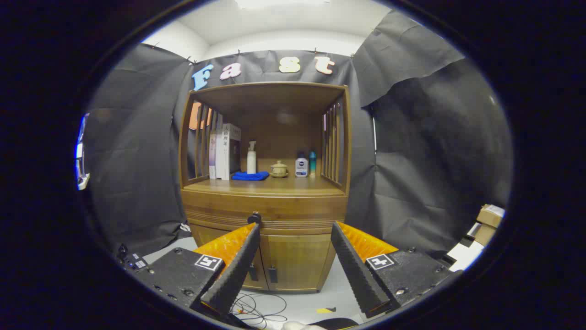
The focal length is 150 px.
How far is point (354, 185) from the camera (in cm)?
102.0
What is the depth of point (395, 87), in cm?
66.7
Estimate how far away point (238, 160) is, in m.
0.71
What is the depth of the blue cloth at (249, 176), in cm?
65.8
